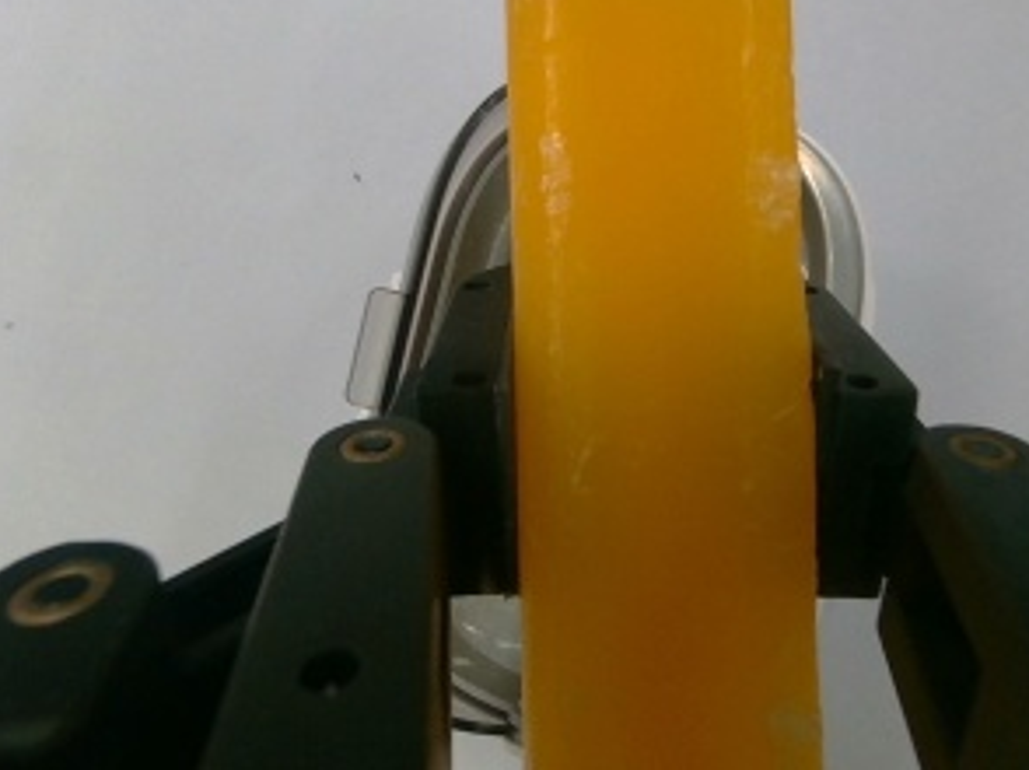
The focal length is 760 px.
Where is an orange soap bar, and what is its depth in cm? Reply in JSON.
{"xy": [663, 344], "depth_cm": 8.1}
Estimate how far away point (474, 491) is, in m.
0.083
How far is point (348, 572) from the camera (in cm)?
6.1
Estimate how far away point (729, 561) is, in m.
0.080
